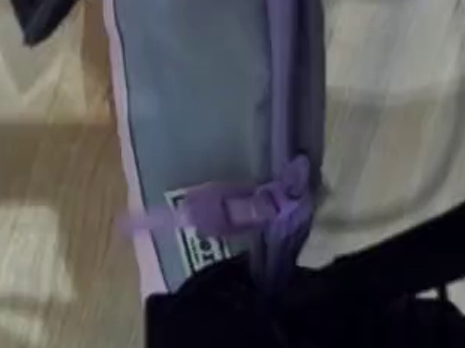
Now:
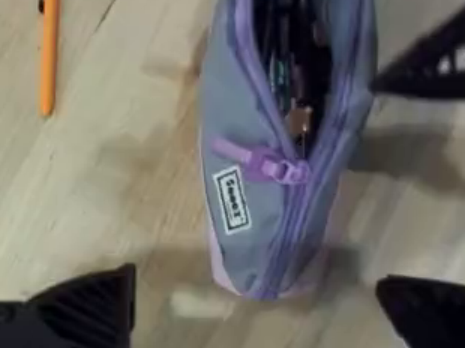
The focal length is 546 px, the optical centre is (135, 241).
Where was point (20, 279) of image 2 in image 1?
out of view
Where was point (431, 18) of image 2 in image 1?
out of view
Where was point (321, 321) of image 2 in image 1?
out of view
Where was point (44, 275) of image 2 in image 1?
out of view
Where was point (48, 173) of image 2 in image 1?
out of view
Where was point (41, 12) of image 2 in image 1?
out of view
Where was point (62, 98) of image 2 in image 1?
out of view
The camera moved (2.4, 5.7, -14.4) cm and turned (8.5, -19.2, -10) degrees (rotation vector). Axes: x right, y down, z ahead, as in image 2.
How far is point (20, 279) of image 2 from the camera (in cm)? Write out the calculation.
In image 1: out of view, so can't triangulate
Estimated depth ≈ 40.1 cm
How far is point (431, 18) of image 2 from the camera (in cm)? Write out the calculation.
In image 1: out of view, so can't triangulate
Estimated depth ≈ 38.6 cm
